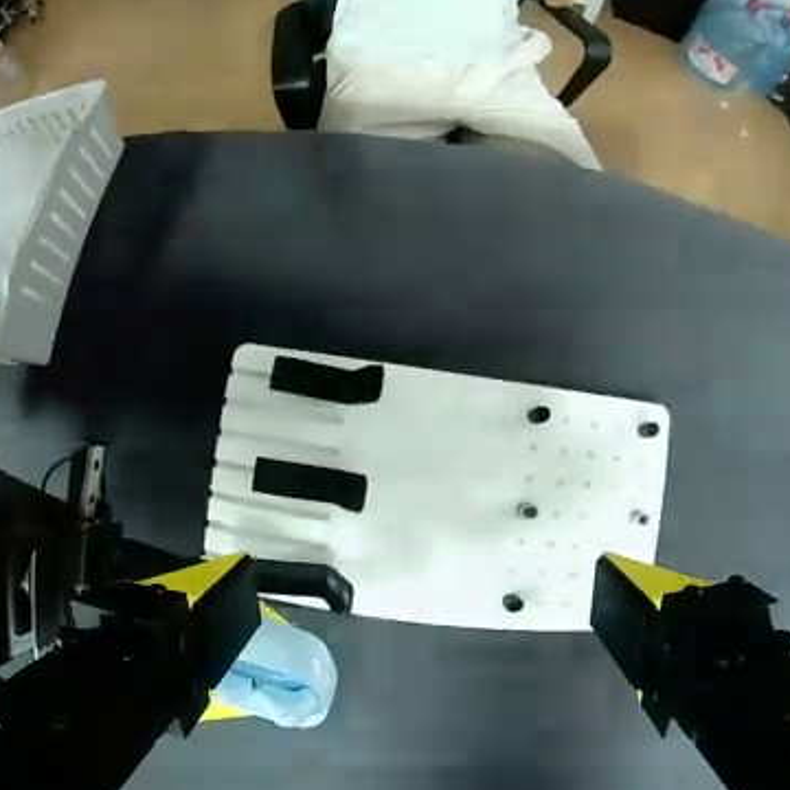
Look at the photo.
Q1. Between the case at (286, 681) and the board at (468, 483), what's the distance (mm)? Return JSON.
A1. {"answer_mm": 174}

